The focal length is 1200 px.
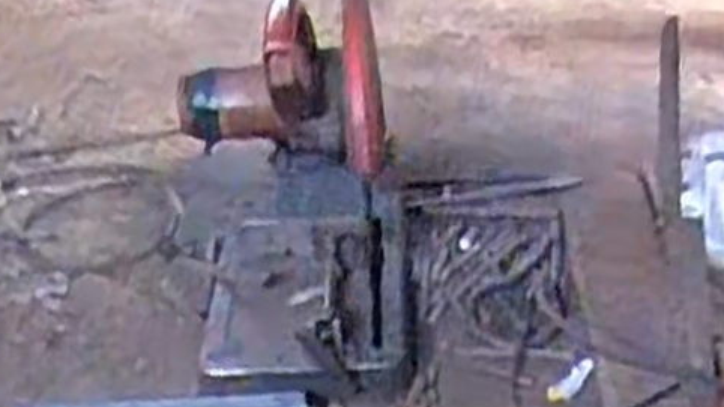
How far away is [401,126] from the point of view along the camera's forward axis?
2.041 meters

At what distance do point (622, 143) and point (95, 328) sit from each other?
33.81 inches

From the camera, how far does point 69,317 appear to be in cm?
165.7

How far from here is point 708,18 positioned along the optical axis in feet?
7.711

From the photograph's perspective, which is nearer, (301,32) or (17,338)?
(301,32)

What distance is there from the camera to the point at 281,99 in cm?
139.4

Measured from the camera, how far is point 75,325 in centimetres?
164.4

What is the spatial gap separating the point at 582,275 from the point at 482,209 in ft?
0.789

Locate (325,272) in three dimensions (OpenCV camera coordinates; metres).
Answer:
(-0.047, 0.088, 1.534)

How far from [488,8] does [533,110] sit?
38.5cm

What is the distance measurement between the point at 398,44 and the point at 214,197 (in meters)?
0.537

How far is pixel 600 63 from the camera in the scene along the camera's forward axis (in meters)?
2.290

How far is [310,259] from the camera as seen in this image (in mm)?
1538

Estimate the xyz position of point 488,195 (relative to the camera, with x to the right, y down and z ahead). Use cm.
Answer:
(18.9, -1.1, 179.5)

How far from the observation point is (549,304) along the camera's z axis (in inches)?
60.67

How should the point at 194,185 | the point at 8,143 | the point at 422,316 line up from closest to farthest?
the point at 422,316, the point at 194,185, the point at 8,143

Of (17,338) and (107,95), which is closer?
(17,338)

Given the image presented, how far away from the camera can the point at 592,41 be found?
2364mm

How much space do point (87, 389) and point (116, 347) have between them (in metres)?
0.113

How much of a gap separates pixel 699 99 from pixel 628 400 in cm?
80.9

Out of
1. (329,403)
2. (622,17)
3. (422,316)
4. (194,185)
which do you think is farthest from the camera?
(622,17)

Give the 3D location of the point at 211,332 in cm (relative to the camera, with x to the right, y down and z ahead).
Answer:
(-19.2, 16.4, 151.3)

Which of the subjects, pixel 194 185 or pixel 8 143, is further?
pixel 8 143
